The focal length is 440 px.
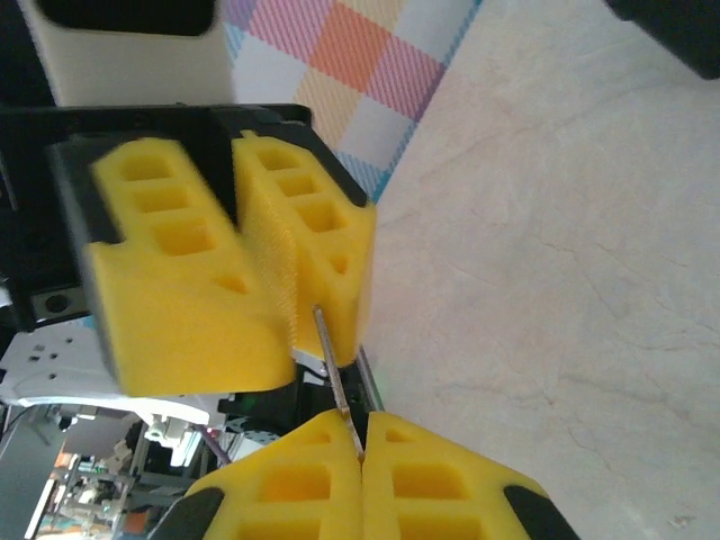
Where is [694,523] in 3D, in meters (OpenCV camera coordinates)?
(0.151, 0.112, 0.195)

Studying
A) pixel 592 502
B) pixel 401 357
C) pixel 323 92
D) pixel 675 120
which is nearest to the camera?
pixel 592 502

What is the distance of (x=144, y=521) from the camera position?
3.26 m

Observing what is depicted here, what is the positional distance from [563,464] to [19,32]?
32.6 cm

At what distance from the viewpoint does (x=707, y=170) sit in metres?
0.24

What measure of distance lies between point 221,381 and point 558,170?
33.1 centimetres

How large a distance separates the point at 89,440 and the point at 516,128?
4003mm

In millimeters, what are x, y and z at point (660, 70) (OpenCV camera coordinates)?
(199, -131, 284)

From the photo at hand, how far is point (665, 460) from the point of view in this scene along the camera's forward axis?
0.21 metres

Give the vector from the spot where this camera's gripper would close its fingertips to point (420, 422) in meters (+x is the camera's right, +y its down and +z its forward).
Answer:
(0.057, 0.100, 0.304)

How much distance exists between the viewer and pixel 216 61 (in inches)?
5.20

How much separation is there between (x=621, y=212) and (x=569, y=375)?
0.11m

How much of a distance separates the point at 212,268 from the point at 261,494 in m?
0.04

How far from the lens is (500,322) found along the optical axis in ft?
1.13

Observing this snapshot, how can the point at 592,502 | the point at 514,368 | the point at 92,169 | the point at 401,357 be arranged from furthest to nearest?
the point at 401,357 → the point at 514,368 → the point at 592,502 → the point at 92,169

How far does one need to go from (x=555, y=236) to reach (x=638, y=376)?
119mm

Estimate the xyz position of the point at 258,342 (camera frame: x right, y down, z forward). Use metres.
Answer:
(-0.017, 0.012, 0.077)

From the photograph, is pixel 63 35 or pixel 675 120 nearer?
pixel 63 35

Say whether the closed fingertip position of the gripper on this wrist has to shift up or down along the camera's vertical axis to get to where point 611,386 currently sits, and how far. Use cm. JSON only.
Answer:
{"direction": "down", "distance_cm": 3.0}

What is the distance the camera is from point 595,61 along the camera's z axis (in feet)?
1.12

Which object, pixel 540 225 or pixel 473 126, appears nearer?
pixel 540 225

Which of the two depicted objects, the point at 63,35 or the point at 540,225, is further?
the point at 540,225

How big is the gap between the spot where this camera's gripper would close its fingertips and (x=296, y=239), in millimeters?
44

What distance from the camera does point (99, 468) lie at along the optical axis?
325.5 cm

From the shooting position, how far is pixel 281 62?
0.60 meters

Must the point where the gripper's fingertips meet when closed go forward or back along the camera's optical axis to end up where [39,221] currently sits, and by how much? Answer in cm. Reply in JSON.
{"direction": "forward", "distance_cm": 2.3}

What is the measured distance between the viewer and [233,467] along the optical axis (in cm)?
6.9
